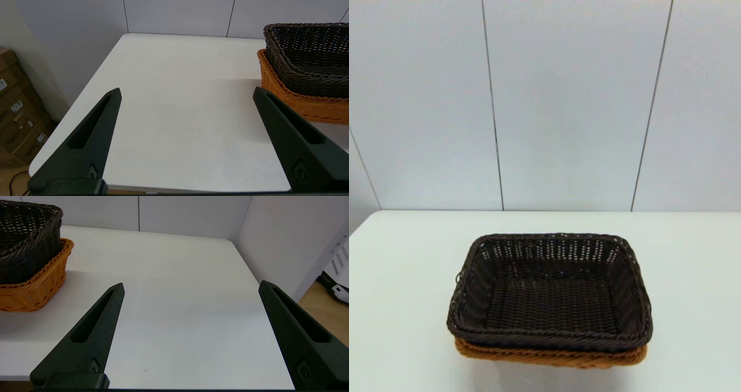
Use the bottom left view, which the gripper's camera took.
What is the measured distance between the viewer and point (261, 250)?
54.4cm

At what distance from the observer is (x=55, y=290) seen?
0.384 metres

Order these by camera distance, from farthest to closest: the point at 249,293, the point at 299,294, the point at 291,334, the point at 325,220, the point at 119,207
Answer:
the point at 119,207, the point at 249,293, the point at 299,294, the point at 325,220, the point at 291,334

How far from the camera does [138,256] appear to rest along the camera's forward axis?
0.557 metres

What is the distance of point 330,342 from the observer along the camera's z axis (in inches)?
2.93

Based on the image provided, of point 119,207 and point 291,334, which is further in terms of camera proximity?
point 119,207

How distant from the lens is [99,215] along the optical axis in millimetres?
657

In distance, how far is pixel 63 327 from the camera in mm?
324

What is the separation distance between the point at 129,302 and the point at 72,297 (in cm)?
12.6

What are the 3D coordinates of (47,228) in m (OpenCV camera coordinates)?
(-0.233, -0.122, 0.321)

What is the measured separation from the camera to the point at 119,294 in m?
0.115

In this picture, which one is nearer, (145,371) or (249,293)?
(145,371)

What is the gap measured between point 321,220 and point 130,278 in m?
0.429

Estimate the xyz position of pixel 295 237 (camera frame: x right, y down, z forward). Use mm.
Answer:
(279, -134, 403)

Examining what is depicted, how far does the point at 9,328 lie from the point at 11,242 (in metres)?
0.221

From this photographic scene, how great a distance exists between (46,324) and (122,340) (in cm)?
14.7

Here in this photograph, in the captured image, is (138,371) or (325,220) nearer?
(138,371)

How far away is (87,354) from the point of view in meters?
0.071

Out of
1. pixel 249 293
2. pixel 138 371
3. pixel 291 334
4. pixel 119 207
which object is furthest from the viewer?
pixel 119 207

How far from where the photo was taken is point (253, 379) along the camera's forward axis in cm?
28.2

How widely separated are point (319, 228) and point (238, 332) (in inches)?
10.10

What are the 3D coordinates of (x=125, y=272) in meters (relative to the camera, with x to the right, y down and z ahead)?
(-0.136, -0.061, 0.479)

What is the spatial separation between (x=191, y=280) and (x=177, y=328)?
17.4 centimetres
